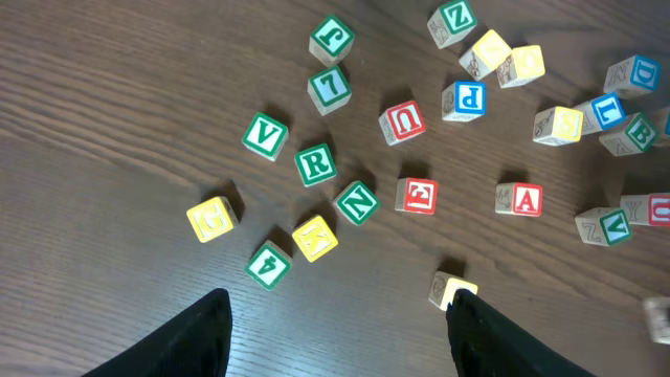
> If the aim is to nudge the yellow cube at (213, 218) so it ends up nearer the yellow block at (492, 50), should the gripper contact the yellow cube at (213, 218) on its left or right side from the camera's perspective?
left
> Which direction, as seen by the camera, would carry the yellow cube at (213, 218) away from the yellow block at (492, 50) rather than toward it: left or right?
left
